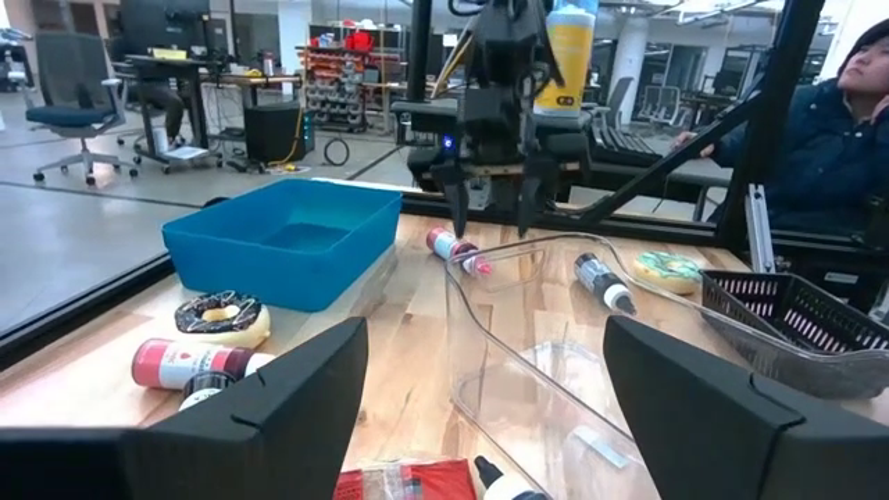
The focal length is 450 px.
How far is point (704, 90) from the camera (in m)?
4.143
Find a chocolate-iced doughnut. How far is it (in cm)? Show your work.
Location: (220, 318)
Edge pixels: (176, 309), (268, 324)
Apparent size = √((268 − 176)² + (324 − 309)²) = 93 px
True size ≈ 7.9 cm
Depth = focal length × true size / apparent size = 450 × 7.9 / 93 = 38.2 cm
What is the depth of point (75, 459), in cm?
3.5
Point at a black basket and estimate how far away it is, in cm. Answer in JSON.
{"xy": [820, 361], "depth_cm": 35.3}
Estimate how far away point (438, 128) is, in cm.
110.6
